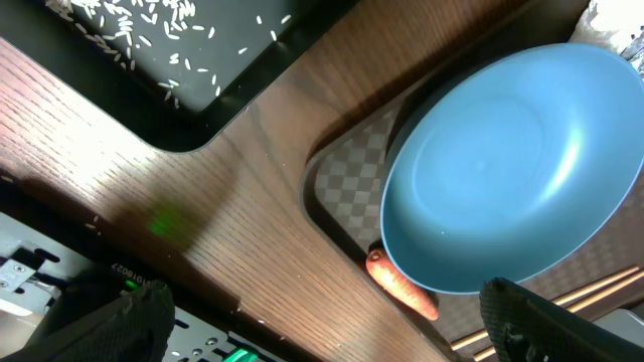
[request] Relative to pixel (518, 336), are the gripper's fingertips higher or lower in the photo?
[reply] Higher.
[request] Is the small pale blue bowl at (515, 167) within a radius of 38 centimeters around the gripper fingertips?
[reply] Yes.
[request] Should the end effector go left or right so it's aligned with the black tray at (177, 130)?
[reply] Left.
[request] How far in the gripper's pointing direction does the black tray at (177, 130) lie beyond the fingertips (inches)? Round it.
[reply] About 5 inches.
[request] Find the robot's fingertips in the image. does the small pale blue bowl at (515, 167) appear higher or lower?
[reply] Higher.
